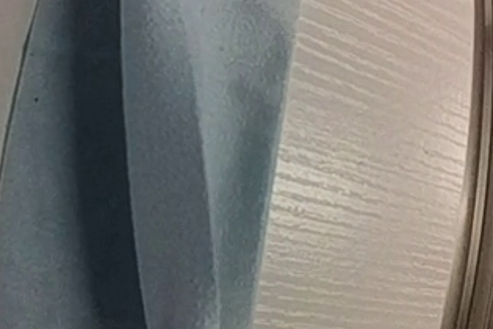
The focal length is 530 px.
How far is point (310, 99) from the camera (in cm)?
13.5
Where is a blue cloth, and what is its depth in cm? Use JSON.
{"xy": [135, 187], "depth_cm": 10.7}
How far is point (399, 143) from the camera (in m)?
0.144
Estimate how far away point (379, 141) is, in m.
0.142
